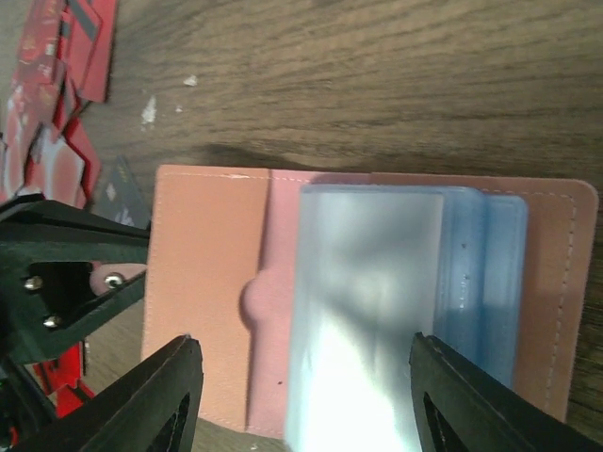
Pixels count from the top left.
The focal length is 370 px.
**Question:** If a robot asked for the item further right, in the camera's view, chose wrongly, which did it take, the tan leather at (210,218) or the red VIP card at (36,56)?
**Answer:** The red VIP card

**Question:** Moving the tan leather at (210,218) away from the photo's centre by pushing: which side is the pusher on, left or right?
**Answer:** Right

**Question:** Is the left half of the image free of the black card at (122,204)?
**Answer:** No

